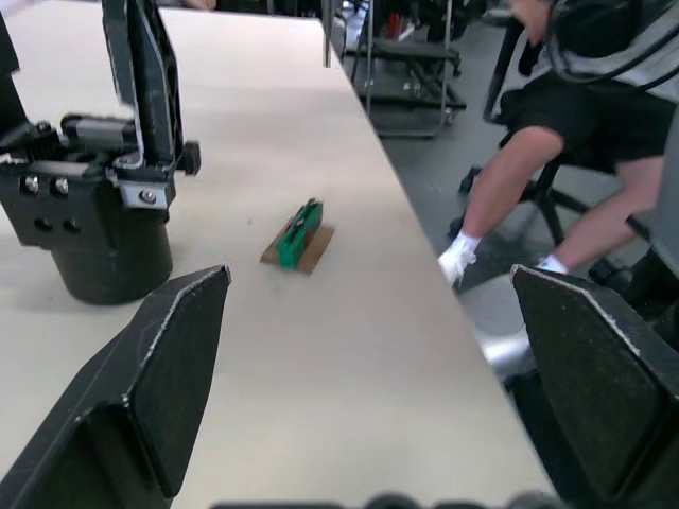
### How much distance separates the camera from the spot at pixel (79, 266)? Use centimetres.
16.9 centimetres

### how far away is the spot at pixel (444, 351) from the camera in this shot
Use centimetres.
18.5 centimetres

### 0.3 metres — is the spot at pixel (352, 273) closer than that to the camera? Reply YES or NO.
YES

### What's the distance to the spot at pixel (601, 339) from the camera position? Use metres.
0.070 metres

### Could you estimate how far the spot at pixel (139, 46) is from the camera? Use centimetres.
13.5 centimetres

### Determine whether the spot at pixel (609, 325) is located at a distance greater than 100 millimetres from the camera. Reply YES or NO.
NO

